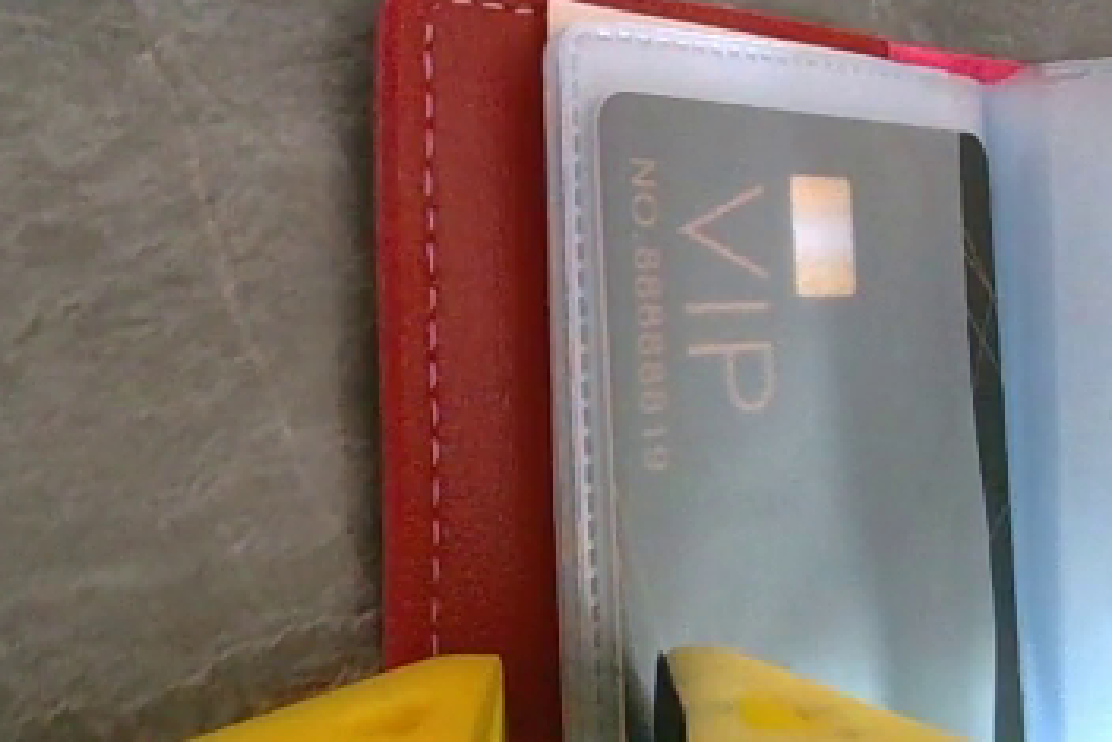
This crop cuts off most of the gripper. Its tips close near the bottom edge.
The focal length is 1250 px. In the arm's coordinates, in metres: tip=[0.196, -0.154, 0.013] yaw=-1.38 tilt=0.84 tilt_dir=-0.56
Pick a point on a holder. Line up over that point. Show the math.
Holder: pixel (453, 320)
Spot straight below the gripper: (562, 718)
Offset right in the image ≈ -0.007 m
Offset up in the image ≈ 0.030 m
Image right, in the arm's axes = (cos(yaw), sin(yaw)) = (cos(-1.38), sin(-1.38)) = (0.190, -0.982)
Image up, in the arm's axes = (-sin(yaw), cos(yaw)) = (0.982, 0.190)
Move = offset right · image right + offset up · image up = -0.007 · (0.190, -0.982) + 0.030 · (0.982, 0.190) = (0.028, 0.013) m
Goal = tip + move = (0.196, -0.154) + (0.028, 0.013) = (0.224, -0.141) m
Distance to move = √(0.028² + 0.013²) = 0.031 m
Lined up before moving (within 0.02 m)? 0.031 ≥ 0.02, so no
